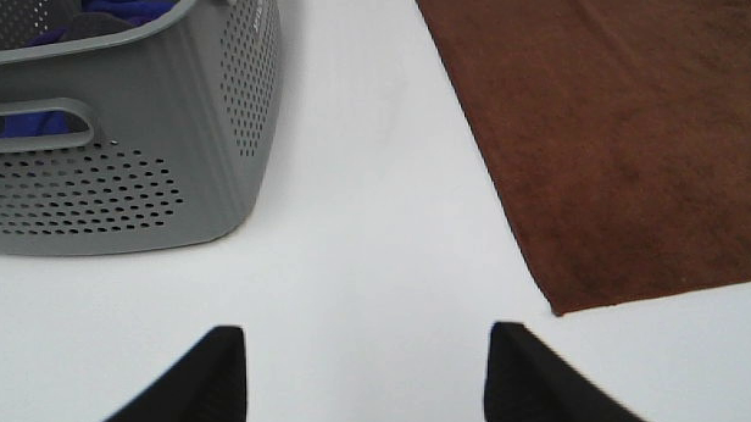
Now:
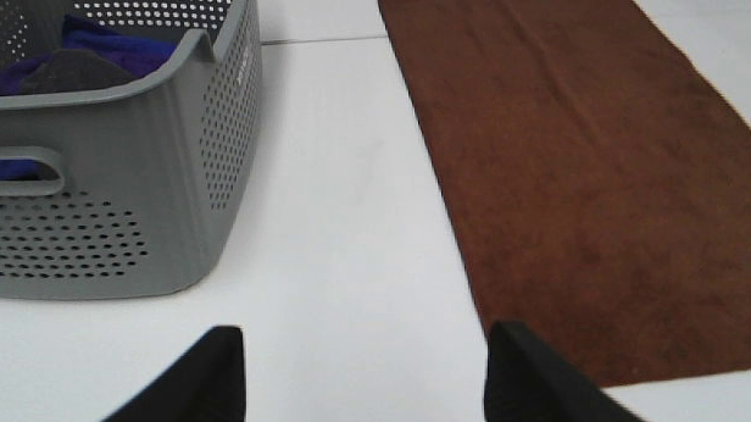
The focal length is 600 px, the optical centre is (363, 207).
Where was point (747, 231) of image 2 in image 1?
out of view
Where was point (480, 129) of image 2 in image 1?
[507, 61]
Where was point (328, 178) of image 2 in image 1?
[354, 122]
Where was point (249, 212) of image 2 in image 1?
[279, 161]
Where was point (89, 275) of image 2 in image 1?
[130, 226]
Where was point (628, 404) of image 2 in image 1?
[677, 315]
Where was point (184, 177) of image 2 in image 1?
[210, 121]
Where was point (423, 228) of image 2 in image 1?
[454, 162]
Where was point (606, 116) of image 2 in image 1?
[638, 35]
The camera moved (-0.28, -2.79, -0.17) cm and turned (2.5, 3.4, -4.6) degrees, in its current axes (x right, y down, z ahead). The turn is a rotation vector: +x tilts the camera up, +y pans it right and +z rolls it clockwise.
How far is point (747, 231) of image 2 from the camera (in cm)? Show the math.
Match in image 1: out of view, so can't triangulate
Estimated depth ≈ 51.6 cm
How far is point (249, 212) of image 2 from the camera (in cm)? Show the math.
Match in image 1: (279, 161)
Lens distortion: small
With the camera's turn undone = (279, 161) rotated by (-2.5, -3.4, 4.6) degrees = (246, 179)
Shift in y = 179 − 212 = -33 px
Pixels from centre = 179 − 207 = -28 px
Depth = (focal length × move down − pixels from centre × move ahead) / shift = (600 × (-2.79) − (-28) × (-0.17)) / (-33) = (-1674 − 4.76) / (-33) = -1678.76 / (-33) = 50.9 cm
